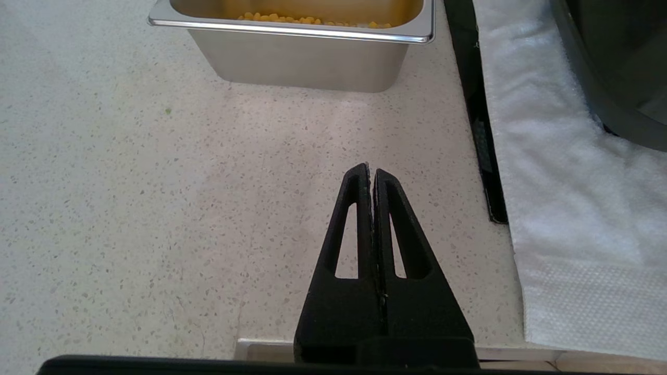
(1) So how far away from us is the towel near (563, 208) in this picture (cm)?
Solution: 28.6cm.
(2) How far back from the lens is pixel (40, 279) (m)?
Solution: 0.276m.
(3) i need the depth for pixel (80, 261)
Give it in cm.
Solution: 28.1cm.
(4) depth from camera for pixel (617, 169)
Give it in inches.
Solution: 11.9in.
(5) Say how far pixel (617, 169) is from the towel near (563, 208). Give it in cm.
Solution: 7.1cm.
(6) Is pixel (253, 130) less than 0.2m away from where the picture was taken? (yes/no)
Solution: No.
